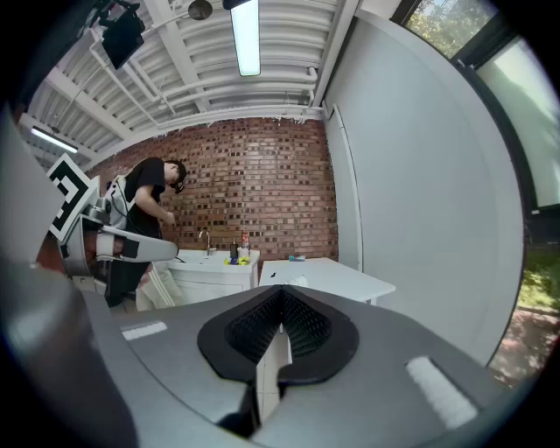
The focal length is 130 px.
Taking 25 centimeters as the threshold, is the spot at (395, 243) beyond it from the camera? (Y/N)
Y
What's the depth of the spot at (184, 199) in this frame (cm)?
128.9 centimeters
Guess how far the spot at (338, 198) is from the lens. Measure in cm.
132.3 centimeters
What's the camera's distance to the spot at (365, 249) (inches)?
35.4 inches
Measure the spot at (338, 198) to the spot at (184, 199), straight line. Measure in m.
1.712 meters
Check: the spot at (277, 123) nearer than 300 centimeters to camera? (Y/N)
Y
